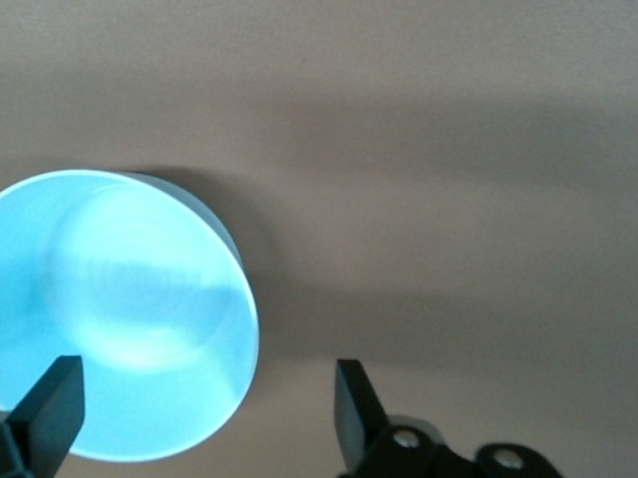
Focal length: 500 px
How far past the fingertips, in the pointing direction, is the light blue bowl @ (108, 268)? About 63mm, forward only.
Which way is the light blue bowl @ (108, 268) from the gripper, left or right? Left, I think.
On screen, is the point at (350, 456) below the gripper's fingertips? Yes.
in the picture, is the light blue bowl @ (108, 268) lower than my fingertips No.
